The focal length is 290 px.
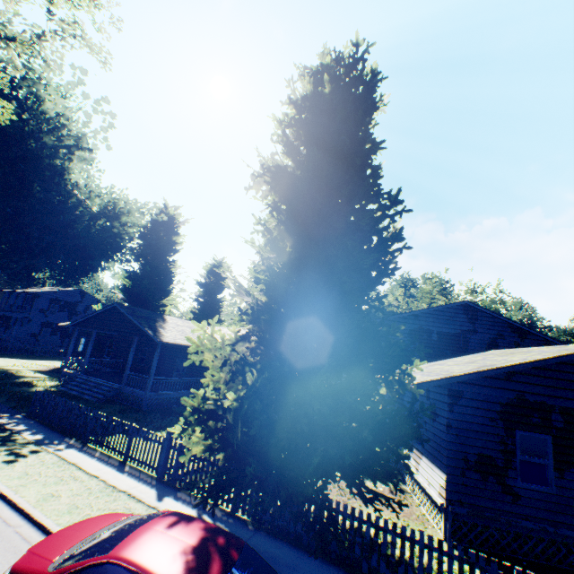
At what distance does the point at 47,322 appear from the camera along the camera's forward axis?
41.7 meters

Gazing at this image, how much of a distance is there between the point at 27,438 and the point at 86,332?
22.3 meters

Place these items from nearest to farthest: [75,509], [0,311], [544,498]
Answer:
[75,509] < [544,498] < [0,311]

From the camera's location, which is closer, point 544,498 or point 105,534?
point 105,534

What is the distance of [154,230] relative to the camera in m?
29.9

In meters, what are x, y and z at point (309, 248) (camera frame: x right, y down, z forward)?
(0.63, -1.04, 7.86)

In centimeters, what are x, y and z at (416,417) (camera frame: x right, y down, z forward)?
(327, 329, 723)

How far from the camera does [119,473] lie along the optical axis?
31.4 ft

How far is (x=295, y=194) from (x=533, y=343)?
65.4 feet

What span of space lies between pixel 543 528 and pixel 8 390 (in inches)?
1065

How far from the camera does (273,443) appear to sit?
749cm

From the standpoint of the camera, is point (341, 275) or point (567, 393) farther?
point (567, 393)

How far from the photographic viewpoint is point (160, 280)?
3136 centimetres

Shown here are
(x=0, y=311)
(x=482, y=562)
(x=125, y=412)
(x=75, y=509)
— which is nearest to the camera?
(x=482, y=562)

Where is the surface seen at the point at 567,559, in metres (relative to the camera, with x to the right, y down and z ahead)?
(8.53, 8.28, 8.73)

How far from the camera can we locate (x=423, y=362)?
862cm

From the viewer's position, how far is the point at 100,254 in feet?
106

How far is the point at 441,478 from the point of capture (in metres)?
9.23

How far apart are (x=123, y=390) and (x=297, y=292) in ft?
58.2

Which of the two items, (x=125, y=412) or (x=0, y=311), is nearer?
(x=125, y=412)

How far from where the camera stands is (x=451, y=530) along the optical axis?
8719 millimetres

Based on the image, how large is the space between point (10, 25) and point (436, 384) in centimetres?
4077

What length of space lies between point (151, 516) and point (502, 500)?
9.95 m
